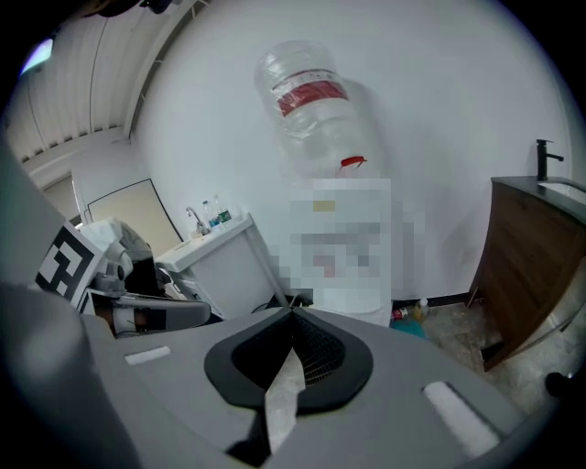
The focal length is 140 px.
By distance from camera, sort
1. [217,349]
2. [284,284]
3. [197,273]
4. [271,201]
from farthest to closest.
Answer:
[284,284] > [271,201] > [197,273] > [217,349]

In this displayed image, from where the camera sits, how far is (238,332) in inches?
2.54

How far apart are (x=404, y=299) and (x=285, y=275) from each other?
2.424ft

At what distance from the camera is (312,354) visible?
0.08 metres

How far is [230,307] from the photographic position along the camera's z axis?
2.083 ft

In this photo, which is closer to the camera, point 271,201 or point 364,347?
point 364,347

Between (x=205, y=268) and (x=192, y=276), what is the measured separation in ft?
0.21

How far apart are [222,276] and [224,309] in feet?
0.56

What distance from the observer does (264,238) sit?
78.3 centimetres

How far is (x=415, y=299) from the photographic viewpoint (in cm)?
61.0

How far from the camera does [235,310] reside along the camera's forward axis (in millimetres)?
663

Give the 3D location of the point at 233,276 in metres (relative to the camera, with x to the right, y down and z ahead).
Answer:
(-0.314, 0.209, 0.678)

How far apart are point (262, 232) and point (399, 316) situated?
93.8cm

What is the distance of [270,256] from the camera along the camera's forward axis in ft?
2.75

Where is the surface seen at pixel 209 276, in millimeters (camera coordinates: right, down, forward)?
(-379, 178, 553)

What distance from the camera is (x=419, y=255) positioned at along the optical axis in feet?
1.69

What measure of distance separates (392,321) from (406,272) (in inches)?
12.42

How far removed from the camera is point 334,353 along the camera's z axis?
60 mm

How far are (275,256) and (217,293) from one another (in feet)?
1.23

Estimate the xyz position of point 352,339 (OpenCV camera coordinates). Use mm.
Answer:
(30, 53, 58)

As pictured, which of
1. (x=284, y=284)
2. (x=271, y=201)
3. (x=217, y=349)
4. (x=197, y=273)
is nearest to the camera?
(x=217, y=349)

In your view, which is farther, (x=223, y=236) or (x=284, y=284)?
(x=284, y=284)

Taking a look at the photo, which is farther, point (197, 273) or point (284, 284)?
point (284, 284)
